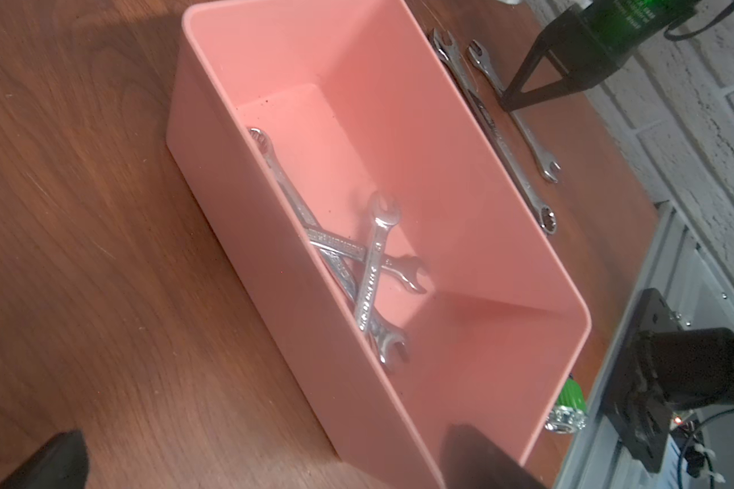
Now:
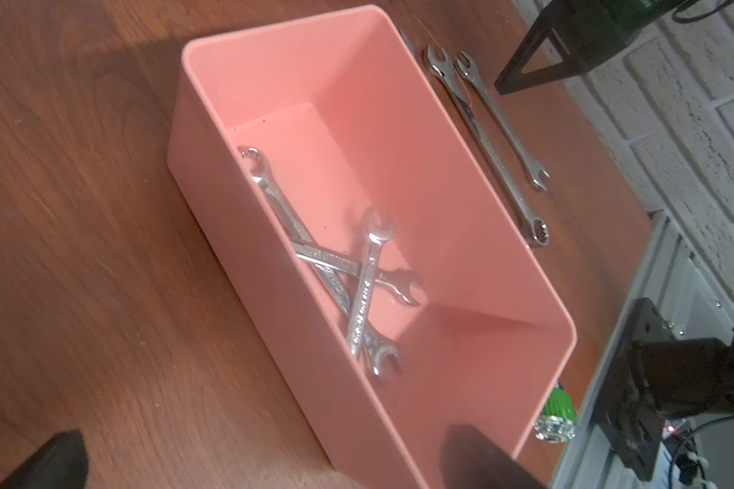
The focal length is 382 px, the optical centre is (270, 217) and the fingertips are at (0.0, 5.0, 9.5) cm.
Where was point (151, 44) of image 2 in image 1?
[149, 19]
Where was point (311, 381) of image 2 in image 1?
[317, 368]
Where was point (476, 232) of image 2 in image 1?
[486, 217]
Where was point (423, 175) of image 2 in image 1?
[432, 157]
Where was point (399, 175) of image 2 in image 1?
[407, 158]
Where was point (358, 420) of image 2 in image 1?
[368, 407]
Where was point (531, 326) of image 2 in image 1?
[545, 313]
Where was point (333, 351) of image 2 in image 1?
[343, 336]
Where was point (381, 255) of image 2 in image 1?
[388, 241]
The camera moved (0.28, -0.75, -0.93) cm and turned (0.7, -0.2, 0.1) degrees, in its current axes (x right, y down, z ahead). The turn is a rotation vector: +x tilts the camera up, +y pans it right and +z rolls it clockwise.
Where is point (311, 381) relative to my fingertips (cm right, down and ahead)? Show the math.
Same point in image 1: (317, 368)
Lens distortion: small
Without the rotation = (317, 368) rotated by (-0.7, 0.2, -0.1) degrees = (319, 373)
Parallax in x = 319 - 311 = 8 px, too small to triangulate
Depth by eye ≈ 19.8 cm
Right of the camera ≈ 2.1 cm
Down from the camera ≈ 8.0 cm
From the fingertips = (right, down, depth) - fingertips = (2.1, 8.0, 19.8) - (0.0, 5.0, 9.5) = (2.1, 3.0, 10.3) cm
Would closing now pinch that exact spot? no
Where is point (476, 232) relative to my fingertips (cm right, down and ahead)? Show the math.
Same point in image 1: (486, 217)
Lens distortion: small
Without the rotation = (486, 217) rotated by (-0.7, 0.2, -0.1) degrees = (488, 221)
Parallax in x = 488 - 476 = 12 px
Pixels from centre = 488 - 270 = 218 px
Depth = (focal length * move right - pixels from centre * move ahead) / parallax = (382 * 0.28 - 218 * (-0.93)) / 12 = (106.96 - (-202.74)) / 12 = 309.7 / 12 = 25.8 cm
Right of the camera = (x - centre x) * depth / focal length = (476 - 270) * 25.8 / 382 = 13.9 cm
Down from the camera = (y - centre y) * depth / focal length = (232 - 217) * 25.8 / 382 = 1.0 cm
From the fingertips = (right, down, depth) - fingertips = (13.9, 1.0, 25.8) - (0.0, 5.0, 9.5) = (13.9, -4.0, 16.3) cm
Would closing now pinch that exact spot? no
